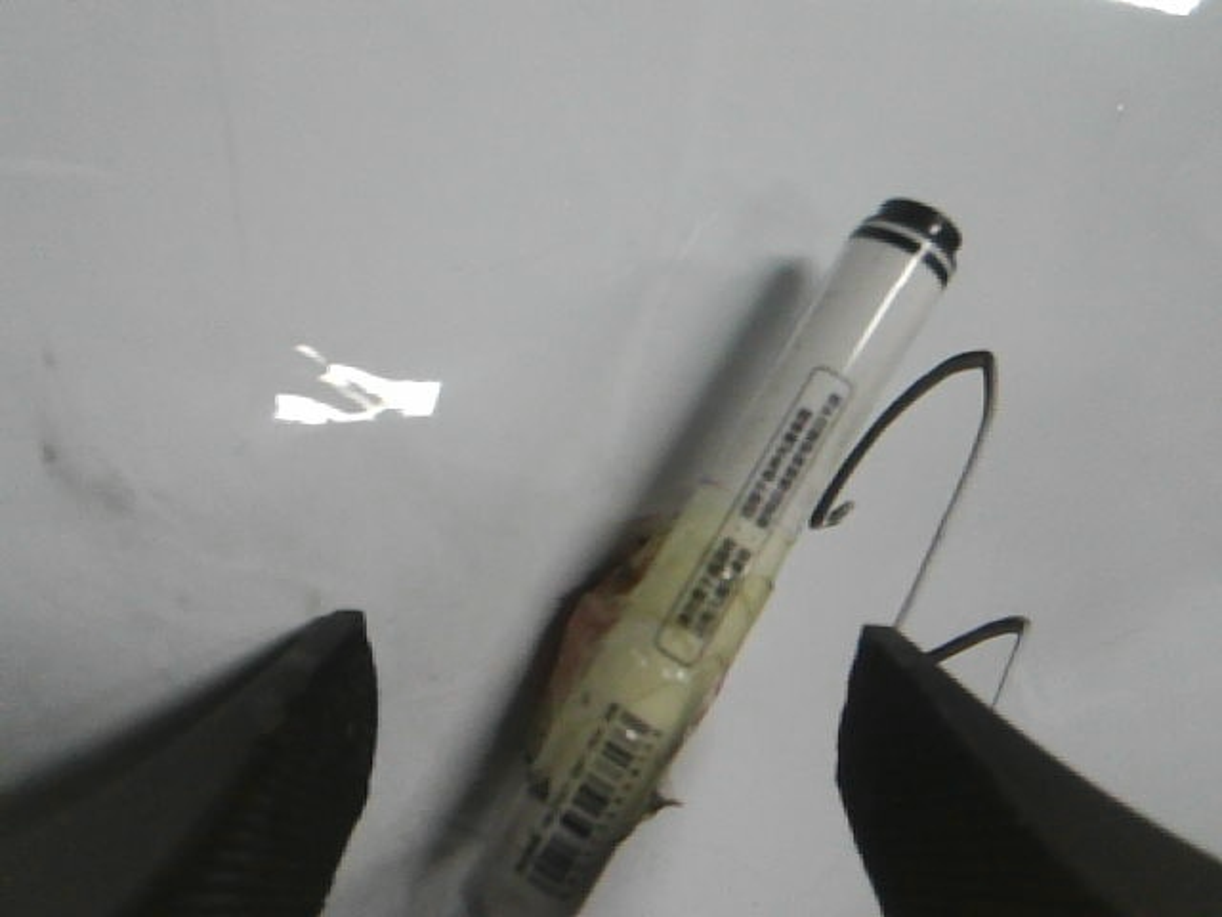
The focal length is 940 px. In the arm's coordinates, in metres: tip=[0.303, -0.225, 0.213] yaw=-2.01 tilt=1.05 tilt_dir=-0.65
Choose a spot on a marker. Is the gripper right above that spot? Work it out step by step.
Marker: pixel (785, 476)
Going straight down, the gripper lands at: (604, 692)
Error right in the picture ≈ 0.016 m
Error up in the picture ≈ 0.024 m
Picture right, in the arm's axes = (cos(yaw), sin(yaw)) = (cos(-2.01), sin(-2.01)) = (-0.425, -0.905)
Picture up, in the arm's axes = (-sin(yaw), cos(yaw)) = (0.905, -0.425)
Move = error right * picture right + error up * picture up = 0.016 * (-0.425, -0.905) + 0.024 * (0.905, -0.425) = (0.015, -0.025) m
Goal = tip + move = (0.303, -0.225) + (0.015, -0.025) = (0.318, -0.250) m
Length of the move = sqrt(0.015^2 + (-0.025)^2) = 0.029 m
Lined up (within 0.02 m)? 0.029 >= 0.02, so no
